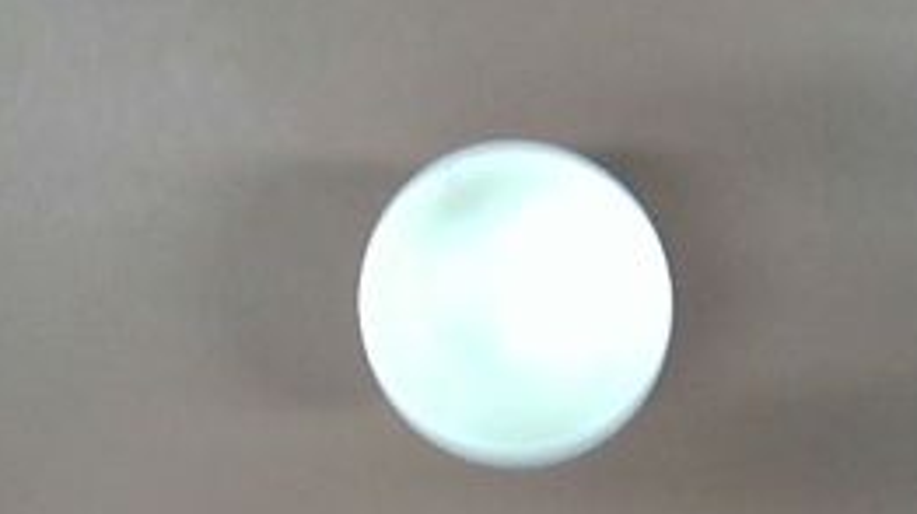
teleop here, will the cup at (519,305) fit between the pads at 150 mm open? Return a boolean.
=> true
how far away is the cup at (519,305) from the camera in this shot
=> about 0.346 m
